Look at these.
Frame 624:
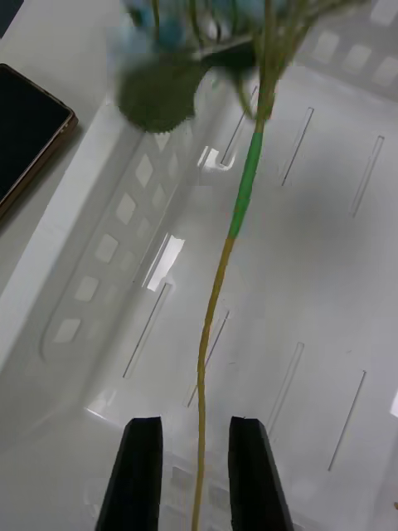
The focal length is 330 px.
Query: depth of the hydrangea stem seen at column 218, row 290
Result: Approximately 24.3 centimeters.
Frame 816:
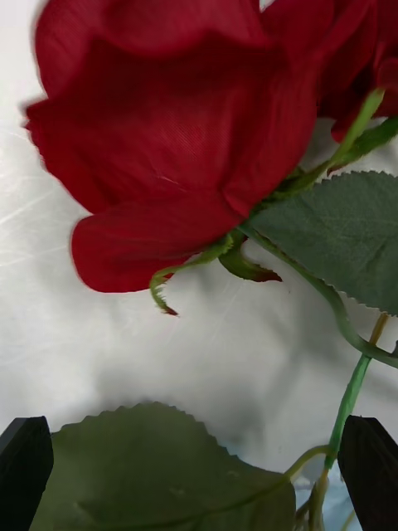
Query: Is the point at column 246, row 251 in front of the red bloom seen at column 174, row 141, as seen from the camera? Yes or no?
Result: No.
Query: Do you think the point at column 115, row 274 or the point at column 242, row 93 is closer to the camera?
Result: The nearer one is the point at column 242, row 93.
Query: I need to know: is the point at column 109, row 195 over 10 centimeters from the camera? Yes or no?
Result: No.
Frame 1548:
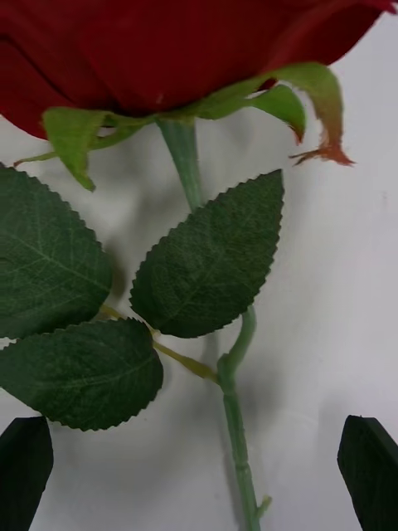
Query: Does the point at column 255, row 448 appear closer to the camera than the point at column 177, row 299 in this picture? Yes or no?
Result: No.
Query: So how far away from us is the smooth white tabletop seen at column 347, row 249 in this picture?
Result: I'd estimate 12.4 centimeters.
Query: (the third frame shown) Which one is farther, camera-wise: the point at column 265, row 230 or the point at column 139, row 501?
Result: That would be the point at column 139, row 501.
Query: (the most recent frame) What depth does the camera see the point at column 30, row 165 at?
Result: It's 9.9 centimeters away.
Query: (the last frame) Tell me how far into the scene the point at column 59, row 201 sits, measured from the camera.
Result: Somewhere near 9.0 centimeters.
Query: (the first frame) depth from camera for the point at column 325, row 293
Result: Around 24.0 centimeters.
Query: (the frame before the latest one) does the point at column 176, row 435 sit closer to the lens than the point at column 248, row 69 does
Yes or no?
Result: No.
